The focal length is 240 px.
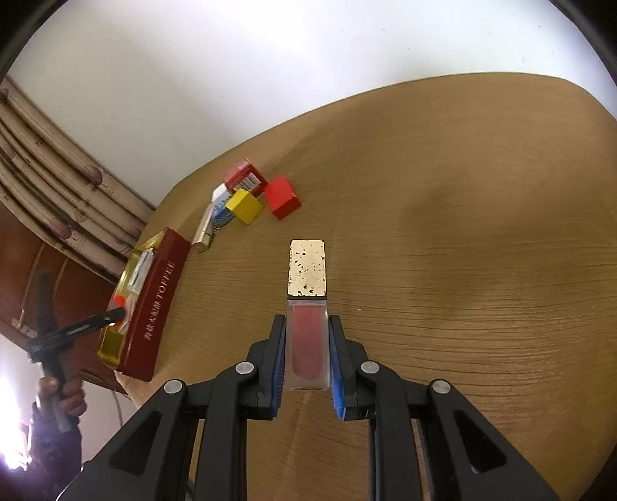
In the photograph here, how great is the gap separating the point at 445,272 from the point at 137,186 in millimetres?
1117

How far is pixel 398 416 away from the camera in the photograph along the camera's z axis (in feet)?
0.163

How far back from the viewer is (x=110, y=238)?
2.575ft

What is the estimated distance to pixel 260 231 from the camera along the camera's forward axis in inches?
10.85

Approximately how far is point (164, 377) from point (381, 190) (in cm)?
33.2

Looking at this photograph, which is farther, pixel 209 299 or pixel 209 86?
pixel 209 86

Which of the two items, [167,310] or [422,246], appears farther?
[167,310]

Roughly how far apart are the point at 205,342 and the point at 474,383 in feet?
0.794

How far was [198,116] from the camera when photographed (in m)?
0.463

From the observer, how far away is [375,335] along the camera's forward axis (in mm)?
147

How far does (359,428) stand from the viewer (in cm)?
11.6

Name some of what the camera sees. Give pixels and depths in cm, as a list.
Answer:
- lip gloss tube [307,305]: 10.8 cm

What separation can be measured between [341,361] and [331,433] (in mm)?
88

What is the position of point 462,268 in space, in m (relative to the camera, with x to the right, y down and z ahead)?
(0.105, 0.005, 0.135)

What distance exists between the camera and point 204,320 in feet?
0.810

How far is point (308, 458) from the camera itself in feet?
0.387

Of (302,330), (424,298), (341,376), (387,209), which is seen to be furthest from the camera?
(387,209)

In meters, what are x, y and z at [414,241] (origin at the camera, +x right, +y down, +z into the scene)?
(0.082, -0.014, 0.167)
